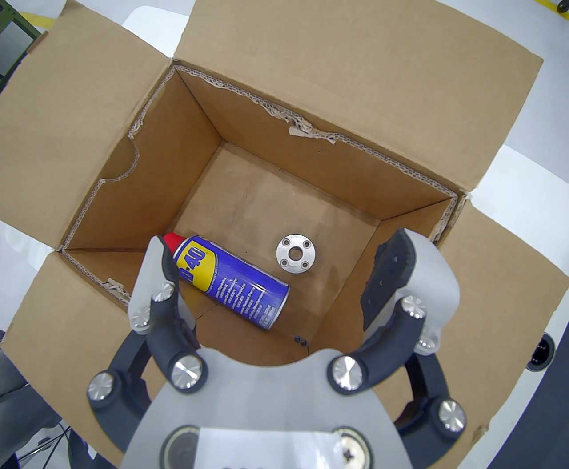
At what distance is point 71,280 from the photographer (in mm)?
187

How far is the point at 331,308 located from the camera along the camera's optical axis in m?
0.305

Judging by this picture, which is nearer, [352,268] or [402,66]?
[402,66]

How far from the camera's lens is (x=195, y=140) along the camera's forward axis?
0.296 meters

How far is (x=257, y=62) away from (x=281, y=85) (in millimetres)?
33

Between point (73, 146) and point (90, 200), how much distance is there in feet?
0.176

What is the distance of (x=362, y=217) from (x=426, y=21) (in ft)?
0.754

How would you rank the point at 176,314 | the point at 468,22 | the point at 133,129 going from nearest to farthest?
the point at 176,314 < the point at 468,22 < the point at 133,129

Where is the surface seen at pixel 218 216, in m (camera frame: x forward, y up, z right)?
(0.347, 0.015, -0.095)

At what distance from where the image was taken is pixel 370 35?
6.43 inches

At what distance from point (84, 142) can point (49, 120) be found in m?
0.038

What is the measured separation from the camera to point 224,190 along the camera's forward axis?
35.0cm

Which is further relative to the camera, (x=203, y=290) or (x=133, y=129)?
(x=203, y=290)

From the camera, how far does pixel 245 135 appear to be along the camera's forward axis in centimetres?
29.3

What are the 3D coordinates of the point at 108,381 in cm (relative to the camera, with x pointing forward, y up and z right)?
(6.5, -5.2, -5.5)

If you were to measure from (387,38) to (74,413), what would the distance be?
42.2 cm

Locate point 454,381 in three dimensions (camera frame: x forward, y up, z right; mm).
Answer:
(152, -125, 143)

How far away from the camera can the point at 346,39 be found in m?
0.168

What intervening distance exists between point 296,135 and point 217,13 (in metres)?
0.140

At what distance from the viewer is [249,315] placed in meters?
0.267

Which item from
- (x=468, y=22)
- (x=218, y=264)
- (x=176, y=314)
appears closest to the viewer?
(x=176, y=314)

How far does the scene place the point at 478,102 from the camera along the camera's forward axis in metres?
0.149

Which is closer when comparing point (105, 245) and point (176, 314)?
point (176, 314)
